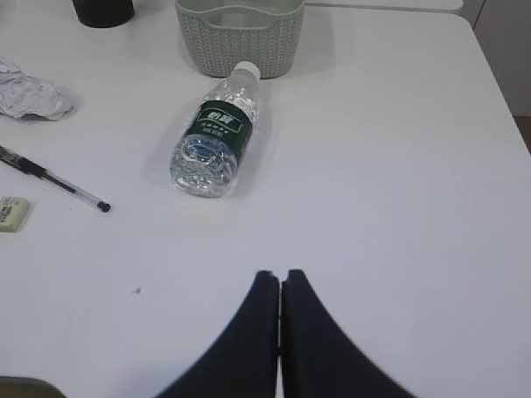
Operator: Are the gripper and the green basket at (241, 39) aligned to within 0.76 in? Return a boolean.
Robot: False
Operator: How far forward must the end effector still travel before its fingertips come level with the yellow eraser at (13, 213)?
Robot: 10.0 in.
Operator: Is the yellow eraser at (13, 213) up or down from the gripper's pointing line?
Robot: Down.
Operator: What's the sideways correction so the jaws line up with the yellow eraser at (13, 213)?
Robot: Left 9.2 in.
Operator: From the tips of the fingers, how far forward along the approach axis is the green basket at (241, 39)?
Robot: 16.9 in.
